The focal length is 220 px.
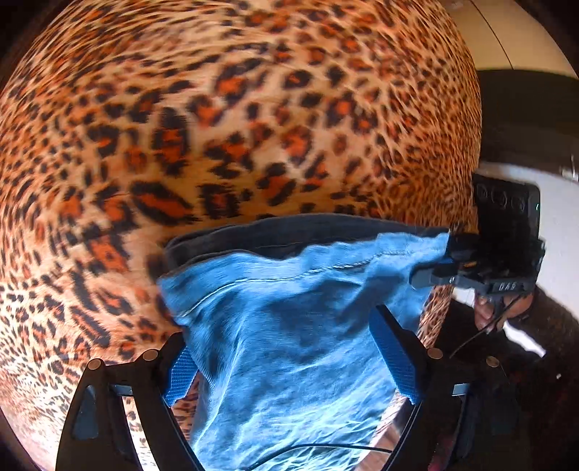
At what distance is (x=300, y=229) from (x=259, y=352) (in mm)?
74

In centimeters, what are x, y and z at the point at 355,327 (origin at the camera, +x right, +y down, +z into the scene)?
(4.5, 5.7, 14.7)

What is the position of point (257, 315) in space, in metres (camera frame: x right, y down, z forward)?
(-0.018, 0.036, 0.112)

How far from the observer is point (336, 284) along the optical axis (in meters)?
0.132

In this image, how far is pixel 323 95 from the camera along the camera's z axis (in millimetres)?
103

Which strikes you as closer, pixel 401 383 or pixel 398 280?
pixel 401 383

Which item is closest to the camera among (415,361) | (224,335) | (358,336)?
(415,361)

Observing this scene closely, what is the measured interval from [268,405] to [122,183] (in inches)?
6.70

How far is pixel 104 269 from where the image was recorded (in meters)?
0.081

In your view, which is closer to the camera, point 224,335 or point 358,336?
point 224,335

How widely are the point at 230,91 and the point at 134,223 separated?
7.7 centimetres

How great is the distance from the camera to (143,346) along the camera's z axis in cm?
10.0

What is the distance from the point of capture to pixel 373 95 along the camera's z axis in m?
0.116

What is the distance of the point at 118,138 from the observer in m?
0.068

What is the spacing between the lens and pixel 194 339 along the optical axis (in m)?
0.087

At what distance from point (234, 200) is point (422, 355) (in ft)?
0.350

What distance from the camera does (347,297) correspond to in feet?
0.455
